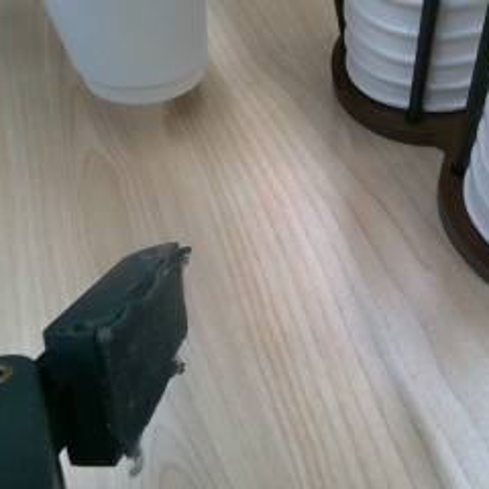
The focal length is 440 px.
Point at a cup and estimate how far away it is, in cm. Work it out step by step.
Position in the image: (135, 41)
Edges: (68, 51), (206, 51)
Size in pixels = 206 - 68 = 138 px
Physical size: about 6.2 cm
Depth = focal length * physical size / size in pixels = 440 * 6.2 / 138 = 19.8 cm
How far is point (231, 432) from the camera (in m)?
0.169
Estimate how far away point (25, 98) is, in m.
0.274
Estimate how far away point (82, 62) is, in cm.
20.2
